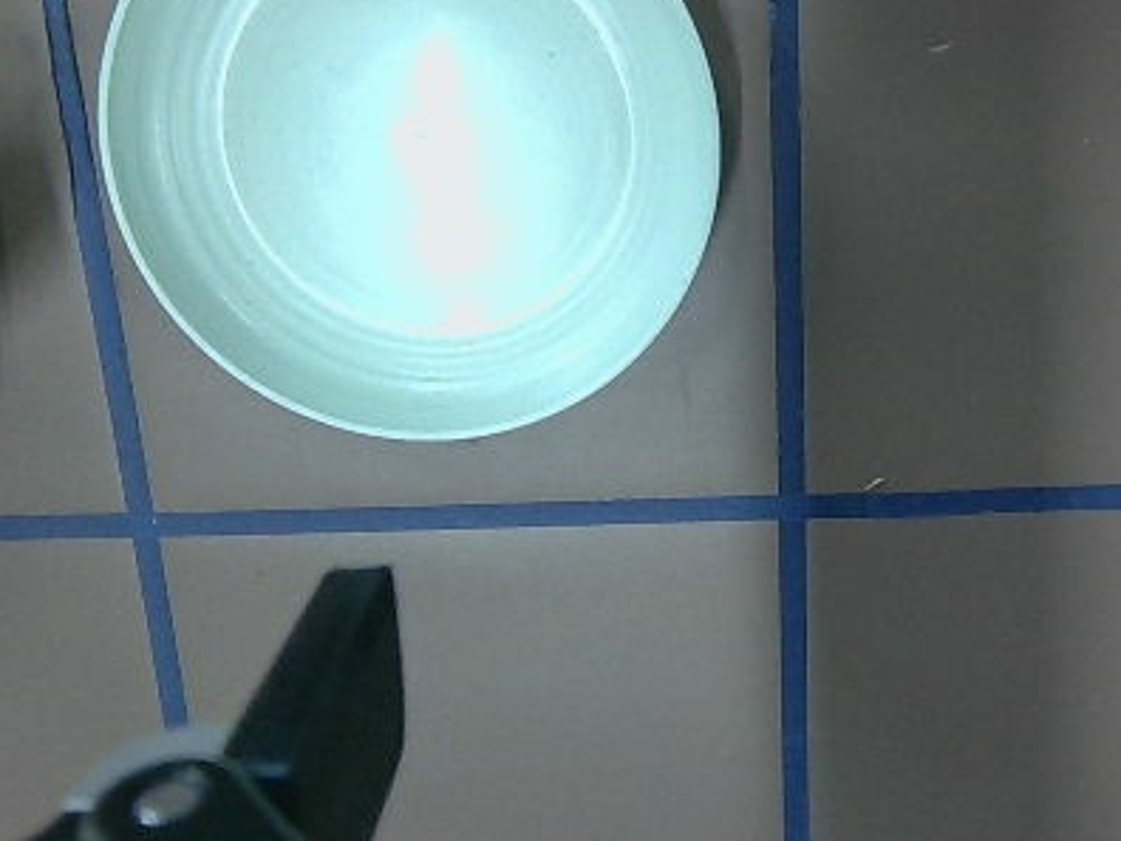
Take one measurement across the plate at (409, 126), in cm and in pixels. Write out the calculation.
True span ~ 19.6 cm
Edge pixels: (100, 130), (717, 130)
Span in pixels = 717 - 100 = 617 px
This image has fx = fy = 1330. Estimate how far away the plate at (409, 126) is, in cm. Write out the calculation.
Depth = focal length * true span / span in pixels = 1330 * 19.6 / 617 = 42.2 cm
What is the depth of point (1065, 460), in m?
0.471
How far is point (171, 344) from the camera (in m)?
0.465
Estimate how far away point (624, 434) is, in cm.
47.1
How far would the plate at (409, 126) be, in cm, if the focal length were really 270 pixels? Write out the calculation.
Depth = focal length * true span / span in pixels = 270 * 19.6 / 617 = 8.6 cm
